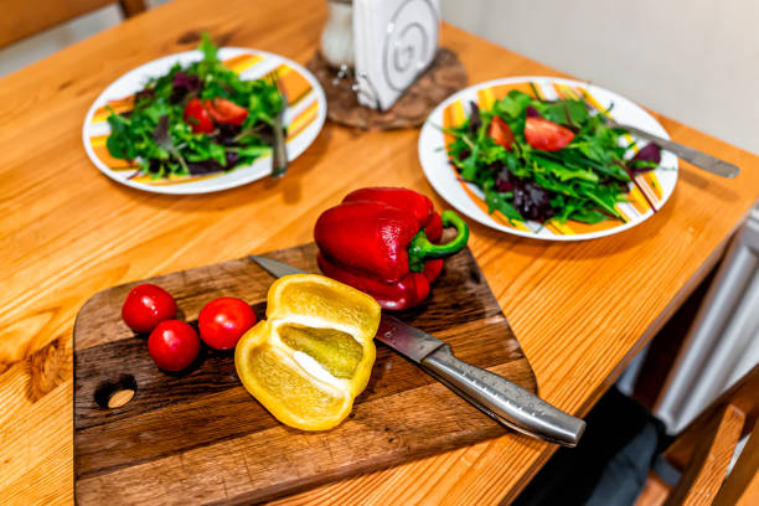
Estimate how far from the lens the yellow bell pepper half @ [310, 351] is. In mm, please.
545 mm

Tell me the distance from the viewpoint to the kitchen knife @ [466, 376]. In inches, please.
20.8 in

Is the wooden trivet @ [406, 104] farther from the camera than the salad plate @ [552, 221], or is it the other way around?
the wooden trivet

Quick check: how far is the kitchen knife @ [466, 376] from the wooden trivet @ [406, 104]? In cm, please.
31.4 cm

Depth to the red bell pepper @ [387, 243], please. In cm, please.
55.4 cm

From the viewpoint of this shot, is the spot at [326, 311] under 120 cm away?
yes

